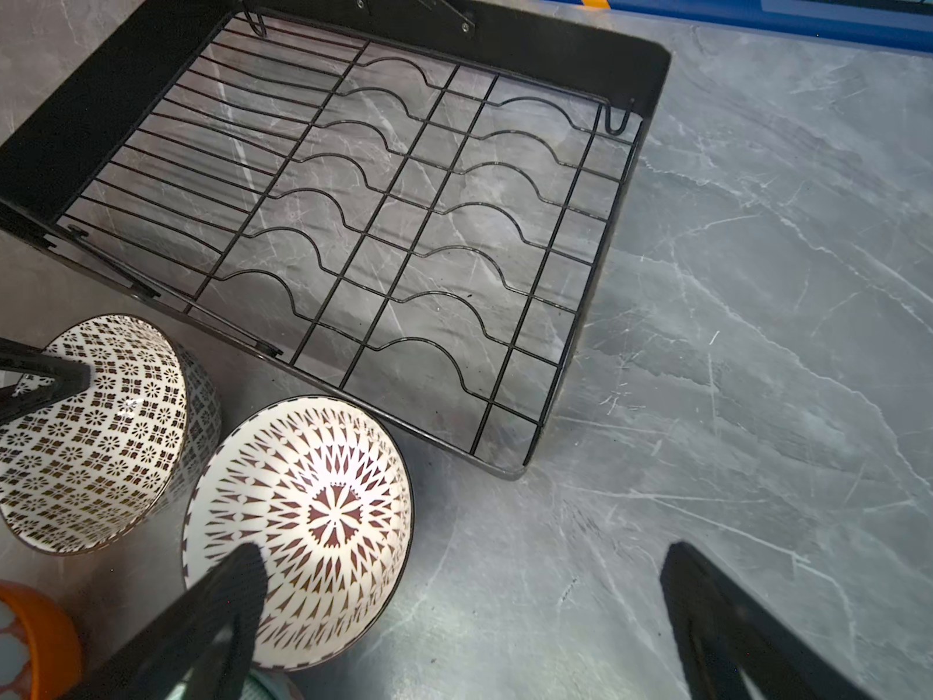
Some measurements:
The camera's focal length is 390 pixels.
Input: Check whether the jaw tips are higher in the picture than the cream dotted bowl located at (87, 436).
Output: no
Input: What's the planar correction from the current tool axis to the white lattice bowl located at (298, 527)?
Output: 3.9 inches to the left, 4.4 inches down
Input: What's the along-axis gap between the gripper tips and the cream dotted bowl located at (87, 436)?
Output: about 5.1 inches
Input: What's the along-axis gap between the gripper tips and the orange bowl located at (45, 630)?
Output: about 2.0 inches
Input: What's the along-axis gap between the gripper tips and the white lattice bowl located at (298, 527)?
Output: about 4.0 inches
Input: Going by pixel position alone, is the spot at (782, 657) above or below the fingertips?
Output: below
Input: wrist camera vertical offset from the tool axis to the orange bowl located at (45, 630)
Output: 4.7 inches down
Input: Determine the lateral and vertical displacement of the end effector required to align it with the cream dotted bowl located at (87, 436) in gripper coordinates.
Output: 9.1 inches to the left, 2.7 inches down
